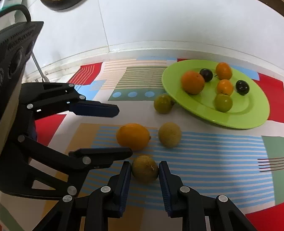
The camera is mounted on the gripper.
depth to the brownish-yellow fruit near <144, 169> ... 10.4 centimeters
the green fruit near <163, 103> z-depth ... 17.7 centimeters
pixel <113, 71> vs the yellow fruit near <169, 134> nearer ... the yellow fruit near <169, 134>
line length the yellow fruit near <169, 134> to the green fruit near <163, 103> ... 5.4 centimeters
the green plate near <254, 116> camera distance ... 14.6 centimeters
